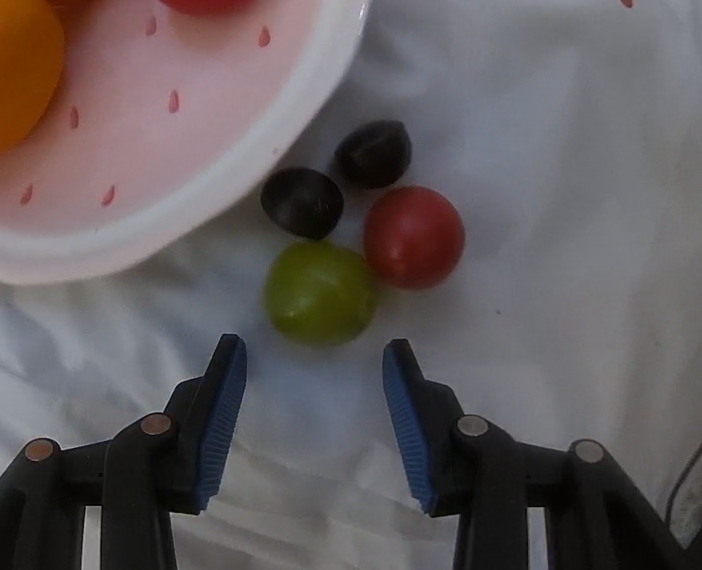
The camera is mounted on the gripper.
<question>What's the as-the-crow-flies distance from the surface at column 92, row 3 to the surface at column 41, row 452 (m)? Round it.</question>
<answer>0.15 meters</answer>
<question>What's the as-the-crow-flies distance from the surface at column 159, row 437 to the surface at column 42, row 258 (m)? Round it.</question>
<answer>0.07 meters</answer>
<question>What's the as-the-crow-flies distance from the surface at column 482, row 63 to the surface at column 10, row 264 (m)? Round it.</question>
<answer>0.17 meters</answer>
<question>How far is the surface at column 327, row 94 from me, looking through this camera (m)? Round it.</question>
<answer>0.09 meters</answer>
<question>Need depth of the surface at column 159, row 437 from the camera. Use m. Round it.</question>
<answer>0.07 meters</answer>
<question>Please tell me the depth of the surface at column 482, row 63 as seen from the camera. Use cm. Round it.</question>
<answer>12 centimeters</answer>
